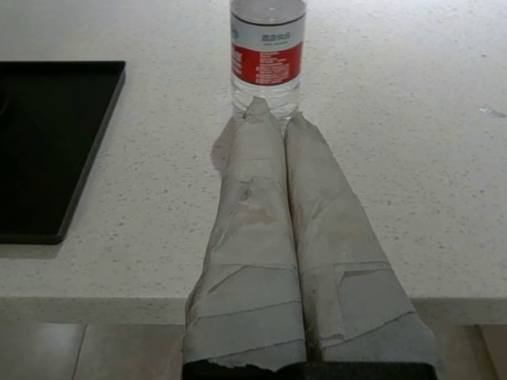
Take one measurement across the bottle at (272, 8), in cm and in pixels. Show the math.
Actual size ~ 5.8 cm
Edge pixels: (231, 7), (305, 9)
Size in pixels = sqrt((305 - 231)**2 + (9 - 7)**2) = 74 px
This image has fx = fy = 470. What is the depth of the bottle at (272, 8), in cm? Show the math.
Depth = focal length * actual size / size in pixels = 470 * 5.8 / 74 = 36.8 cm
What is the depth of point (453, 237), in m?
0.35
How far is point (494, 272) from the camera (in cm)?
33.3
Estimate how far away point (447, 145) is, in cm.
42.7
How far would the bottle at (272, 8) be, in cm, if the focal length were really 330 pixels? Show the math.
Depth = focal length * actual size / size in pixels = 330 * 5.8 / 74 = 25.9 cm
